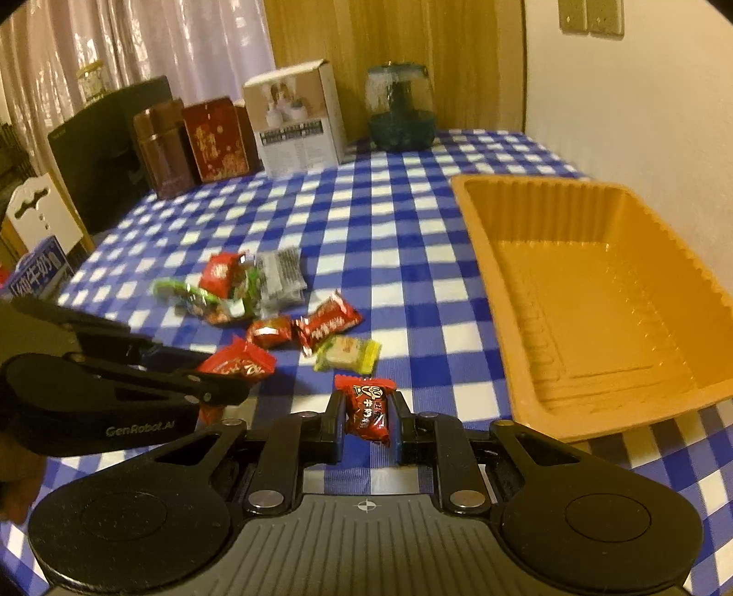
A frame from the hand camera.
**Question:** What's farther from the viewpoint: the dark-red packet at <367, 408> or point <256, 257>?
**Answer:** point <256, 257>

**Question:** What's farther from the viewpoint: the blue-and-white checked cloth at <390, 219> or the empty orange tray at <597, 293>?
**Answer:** blue-and-white checked cloth

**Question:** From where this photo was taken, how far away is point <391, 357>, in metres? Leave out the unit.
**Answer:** 0.249

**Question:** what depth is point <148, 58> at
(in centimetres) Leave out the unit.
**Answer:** 106.9

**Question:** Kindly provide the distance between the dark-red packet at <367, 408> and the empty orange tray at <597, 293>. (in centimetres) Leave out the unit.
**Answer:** 25.9

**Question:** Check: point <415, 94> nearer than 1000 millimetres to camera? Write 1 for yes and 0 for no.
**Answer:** 1

